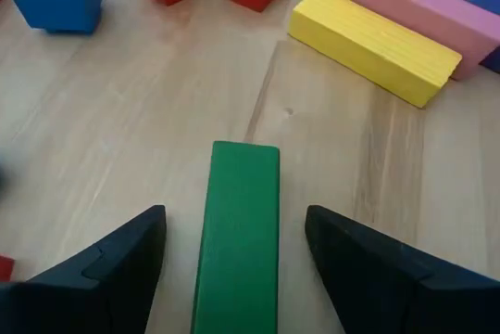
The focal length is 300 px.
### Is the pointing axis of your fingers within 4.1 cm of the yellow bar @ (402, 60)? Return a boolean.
False

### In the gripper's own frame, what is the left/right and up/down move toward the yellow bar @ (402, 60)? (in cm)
Right 7.3 cm, up 5.6 cm

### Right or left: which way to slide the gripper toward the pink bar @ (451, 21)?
Right

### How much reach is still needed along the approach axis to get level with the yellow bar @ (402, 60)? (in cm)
Approximately 3.8 cm

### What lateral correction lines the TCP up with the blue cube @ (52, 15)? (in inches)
Left 3.3 in

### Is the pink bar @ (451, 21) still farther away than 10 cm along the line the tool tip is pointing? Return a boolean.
False

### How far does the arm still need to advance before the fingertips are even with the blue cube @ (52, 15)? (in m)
Approximately 0.061 m

